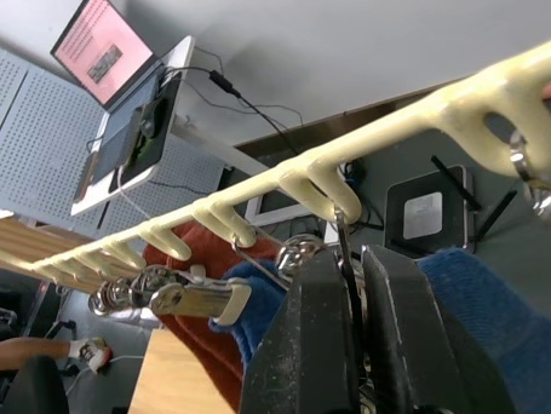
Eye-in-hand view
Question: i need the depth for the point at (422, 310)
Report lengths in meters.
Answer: The camera is 0.072 m from the point at (422, 310).

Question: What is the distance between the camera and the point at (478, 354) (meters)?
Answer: I'd say 0.066 m.

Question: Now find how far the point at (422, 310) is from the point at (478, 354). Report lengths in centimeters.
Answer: 1.0 cm

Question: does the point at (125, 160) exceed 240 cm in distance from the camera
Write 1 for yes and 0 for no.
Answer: 0

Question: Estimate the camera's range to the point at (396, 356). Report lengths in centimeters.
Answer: The camera is 6.5 cm from the point at (396, 356).

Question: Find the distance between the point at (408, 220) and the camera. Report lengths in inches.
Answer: The point at (408, 220) sits about 42.4 in away.

